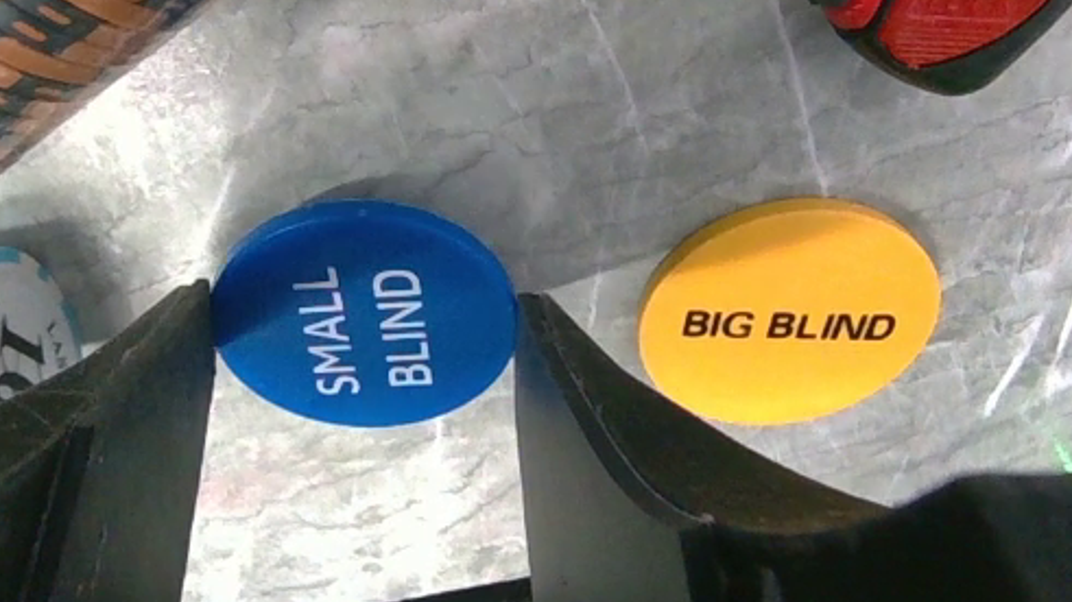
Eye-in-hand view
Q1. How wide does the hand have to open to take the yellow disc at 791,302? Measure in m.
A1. 0.048 m

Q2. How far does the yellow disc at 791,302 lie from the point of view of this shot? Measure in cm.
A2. 15.3 cm

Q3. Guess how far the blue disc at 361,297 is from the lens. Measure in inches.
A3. 5.8 in

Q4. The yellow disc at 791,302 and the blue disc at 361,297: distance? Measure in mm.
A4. 70 mm

